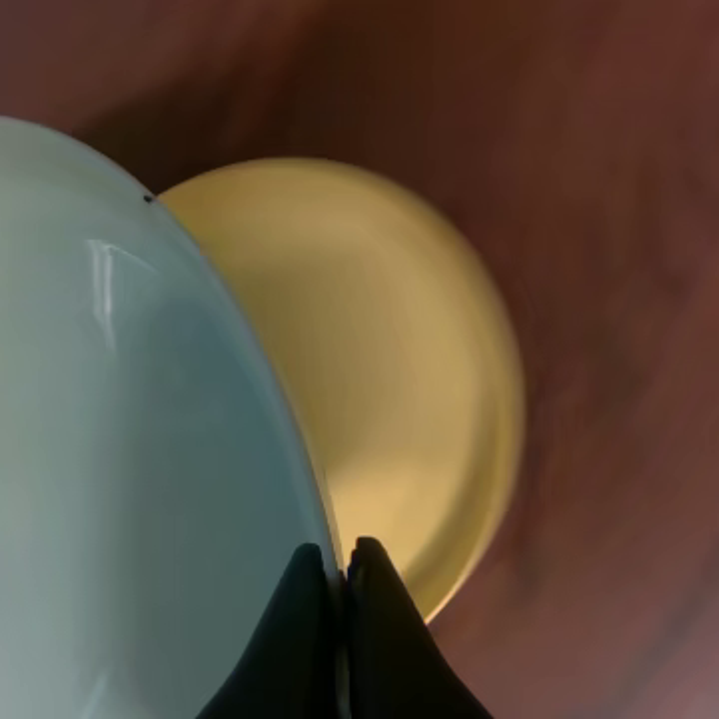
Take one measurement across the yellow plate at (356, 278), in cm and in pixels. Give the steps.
Physical span ~ 15.3 cm
Opposite edges: (285, 160), (483, 550)
Span in pixels = sqrt((483 - 285)**2 + (550 - 160)**2) = 437 px
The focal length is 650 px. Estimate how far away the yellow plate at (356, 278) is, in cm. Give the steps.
Depth = focal length * physical span / span in pixels = 650 * 15.3 / 437 = 22.8 cm
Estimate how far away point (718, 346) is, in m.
0.20
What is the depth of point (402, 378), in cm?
22.3
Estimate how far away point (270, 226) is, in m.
0.24
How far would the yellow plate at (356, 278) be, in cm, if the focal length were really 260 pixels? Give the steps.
Depth = focal length * physical span / span in pixels = 260 * 15.3 / 437 = 9.1 cm
